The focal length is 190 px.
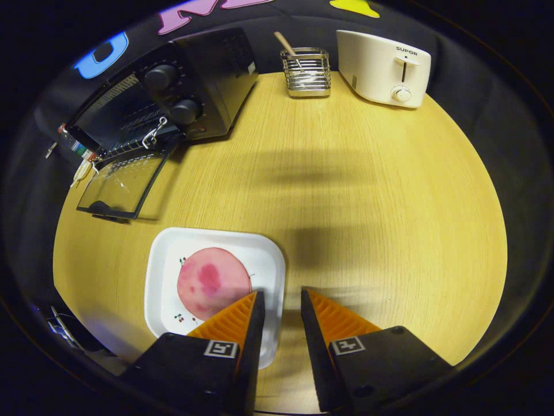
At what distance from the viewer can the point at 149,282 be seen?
0.518 ft

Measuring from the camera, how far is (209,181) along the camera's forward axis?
21.6 centimetres

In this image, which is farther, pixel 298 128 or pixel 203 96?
pixel 298 128

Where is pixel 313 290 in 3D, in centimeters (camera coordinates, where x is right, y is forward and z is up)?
(3.3, 15.1, -8.5)

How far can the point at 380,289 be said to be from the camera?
0.138 metres

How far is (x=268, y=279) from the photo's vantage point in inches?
6.21

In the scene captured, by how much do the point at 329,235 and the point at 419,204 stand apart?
114mm

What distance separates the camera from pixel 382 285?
13.9cm

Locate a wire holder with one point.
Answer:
[306, 73]

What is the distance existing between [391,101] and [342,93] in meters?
0.085

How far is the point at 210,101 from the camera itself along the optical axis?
0.166 meters

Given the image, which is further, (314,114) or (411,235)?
(314,114)

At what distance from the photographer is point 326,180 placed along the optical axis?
0.624 ft

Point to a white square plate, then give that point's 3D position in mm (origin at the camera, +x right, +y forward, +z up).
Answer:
[265, 260], at (-11, 166, -55)

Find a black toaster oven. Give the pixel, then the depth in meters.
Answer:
[178, 92], 0.143 meters

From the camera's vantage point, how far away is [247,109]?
0.846 feet

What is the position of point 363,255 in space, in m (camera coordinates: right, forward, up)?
(0.081, 0.155, -0.050)

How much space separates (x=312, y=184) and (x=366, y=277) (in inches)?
4.73

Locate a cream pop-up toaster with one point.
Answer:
(385,68)

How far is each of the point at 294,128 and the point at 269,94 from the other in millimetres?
126
